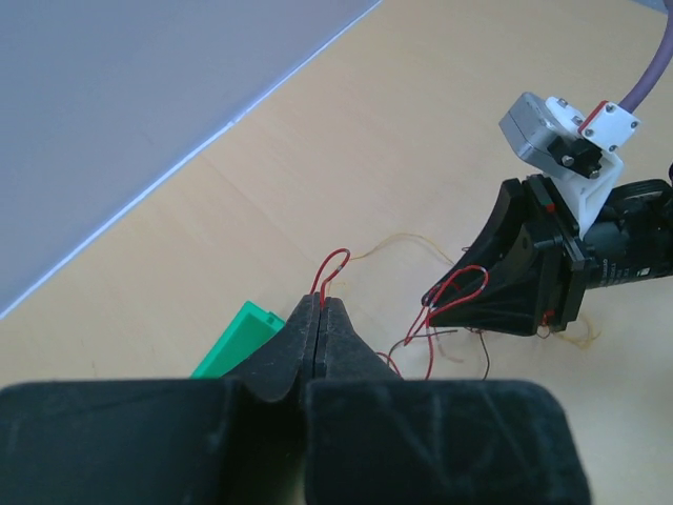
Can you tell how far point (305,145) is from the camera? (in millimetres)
588
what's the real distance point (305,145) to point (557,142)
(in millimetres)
421
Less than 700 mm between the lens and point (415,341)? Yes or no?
yes
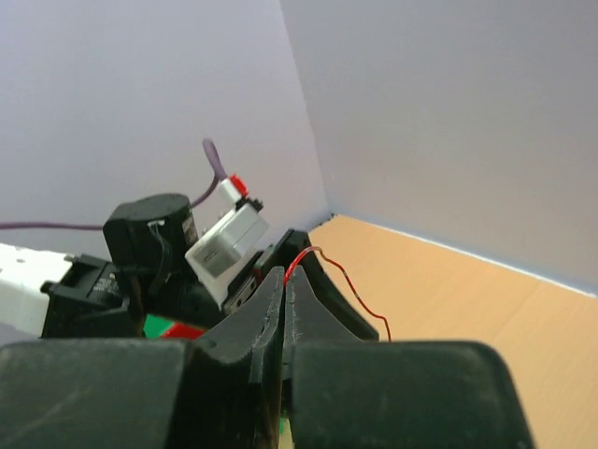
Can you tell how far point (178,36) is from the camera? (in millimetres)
693
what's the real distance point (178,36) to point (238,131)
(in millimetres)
214
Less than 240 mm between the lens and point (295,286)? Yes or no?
yes
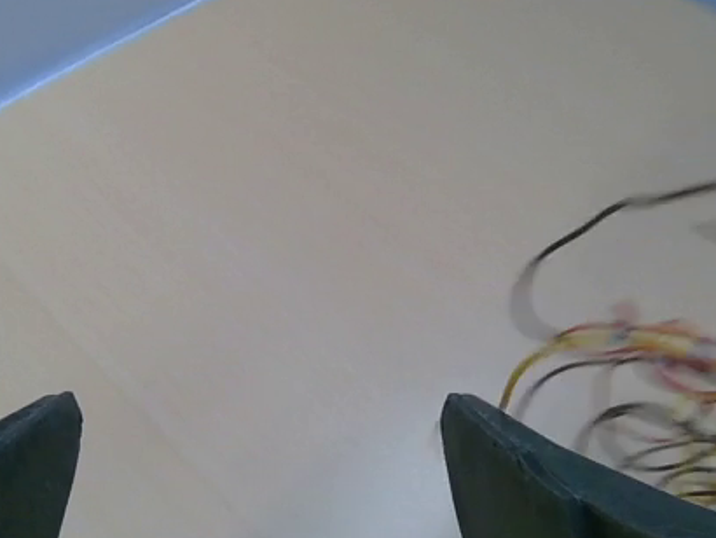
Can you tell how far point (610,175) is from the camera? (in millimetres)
505
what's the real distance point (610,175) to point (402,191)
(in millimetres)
150
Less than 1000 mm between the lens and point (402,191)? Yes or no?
yes
